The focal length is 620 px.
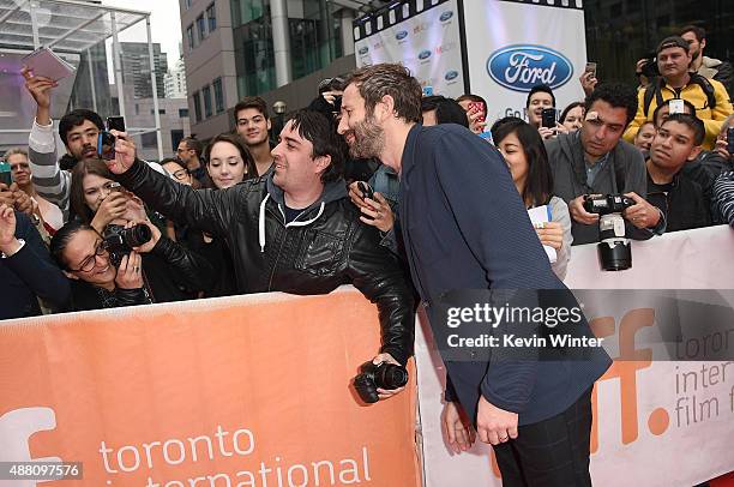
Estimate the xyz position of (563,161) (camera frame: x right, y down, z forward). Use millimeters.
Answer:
(1068, -447, 3350)

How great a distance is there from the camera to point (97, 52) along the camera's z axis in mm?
8883

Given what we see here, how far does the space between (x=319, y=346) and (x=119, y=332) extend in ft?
2.57

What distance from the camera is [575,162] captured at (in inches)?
131

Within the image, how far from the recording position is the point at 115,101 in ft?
29.2

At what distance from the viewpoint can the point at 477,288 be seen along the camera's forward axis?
1664mm

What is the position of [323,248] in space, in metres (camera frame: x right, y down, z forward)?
(-0.17, 0.02, 2.38)

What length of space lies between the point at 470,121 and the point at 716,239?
159 cm

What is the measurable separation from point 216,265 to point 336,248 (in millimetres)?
909

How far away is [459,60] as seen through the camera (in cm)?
693

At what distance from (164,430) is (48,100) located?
2.19 metres

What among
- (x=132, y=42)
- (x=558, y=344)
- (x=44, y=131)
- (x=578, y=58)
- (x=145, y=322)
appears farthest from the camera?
(x=132, y=42)

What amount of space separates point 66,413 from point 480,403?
1.68 meters

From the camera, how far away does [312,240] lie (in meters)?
2.40

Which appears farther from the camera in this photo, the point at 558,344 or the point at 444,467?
the point at 444,467

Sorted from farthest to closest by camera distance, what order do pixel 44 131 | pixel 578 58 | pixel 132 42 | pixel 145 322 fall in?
pixel 132 42
pixel 578 58
pixel 44 131
pixel 145 322

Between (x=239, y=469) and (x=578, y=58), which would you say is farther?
(x=578, y=58)

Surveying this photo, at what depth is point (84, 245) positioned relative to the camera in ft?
8.64

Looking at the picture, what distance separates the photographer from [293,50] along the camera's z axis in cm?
2405

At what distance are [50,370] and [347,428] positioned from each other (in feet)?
3.90

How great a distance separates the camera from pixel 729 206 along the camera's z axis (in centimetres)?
306

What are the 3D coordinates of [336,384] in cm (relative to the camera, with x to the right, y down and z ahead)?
(-13, 58, 255)

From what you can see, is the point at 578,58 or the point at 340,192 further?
the point at 578,58
